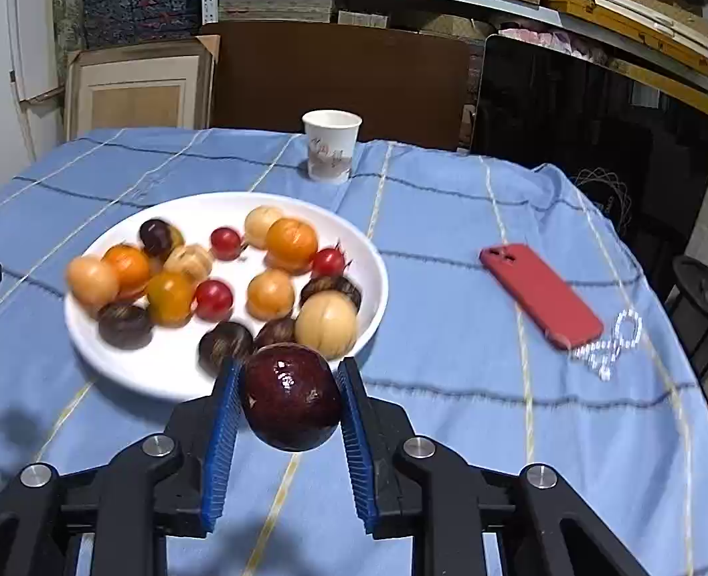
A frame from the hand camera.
What's the distance between the spot at pixel <350, 406> and the spot at pixel <638, 219>, in cm?
153.4
Checking: how far is the spot at pixel <141, 72> from my camera right now, in cm?
114.3
Taking the spot at pixel <73, 520> as the closer one, how much farther is the spot at pixel <506, 450>, in cm?
19.5
Can you measure the spot at pixel <247, 294> to the spot at pixel <141, 72>, in cm?
129.4
